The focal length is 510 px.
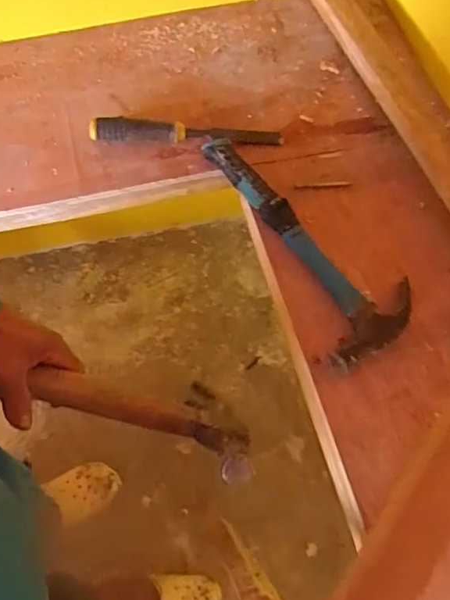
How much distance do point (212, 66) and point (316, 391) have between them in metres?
0.474

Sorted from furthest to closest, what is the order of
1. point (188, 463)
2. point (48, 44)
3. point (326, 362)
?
point (188, 463) → point (48, 44) → point (326, 362)

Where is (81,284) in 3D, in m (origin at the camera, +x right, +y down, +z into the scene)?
(-0.386, -0.049, 1.354)

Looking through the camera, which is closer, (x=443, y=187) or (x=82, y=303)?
(x=443, y=187)

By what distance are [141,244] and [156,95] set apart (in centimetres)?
75.4

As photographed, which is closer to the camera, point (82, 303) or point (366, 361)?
point (366, 361)

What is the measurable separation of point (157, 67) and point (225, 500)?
0.942 metres

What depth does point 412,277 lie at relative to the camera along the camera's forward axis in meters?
0.623

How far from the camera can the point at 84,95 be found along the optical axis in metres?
0.689

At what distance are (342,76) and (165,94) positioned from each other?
0.256 metres

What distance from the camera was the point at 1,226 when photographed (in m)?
0.650

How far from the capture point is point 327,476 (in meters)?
1.218

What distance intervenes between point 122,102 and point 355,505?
567 mm

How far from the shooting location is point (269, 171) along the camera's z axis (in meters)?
0.659

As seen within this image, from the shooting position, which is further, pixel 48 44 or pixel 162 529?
pixel 162 529

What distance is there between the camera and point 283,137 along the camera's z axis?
0.675m

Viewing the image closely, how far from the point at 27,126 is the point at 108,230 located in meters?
0.712

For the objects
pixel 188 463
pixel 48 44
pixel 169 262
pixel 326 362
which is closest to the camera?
pixel 326 362

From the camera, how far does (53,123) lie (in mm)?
659

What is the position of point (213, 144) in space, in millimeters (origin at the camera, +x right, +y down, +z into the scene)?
(-15, -203, 638)

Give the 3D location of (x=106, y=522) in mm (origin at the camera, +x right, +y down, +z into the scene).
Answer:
(-267, 481, 1195)

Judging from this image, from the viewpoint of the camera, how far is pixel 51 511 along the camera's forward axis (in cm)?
116.4

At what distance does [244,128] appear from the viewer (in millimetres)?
684
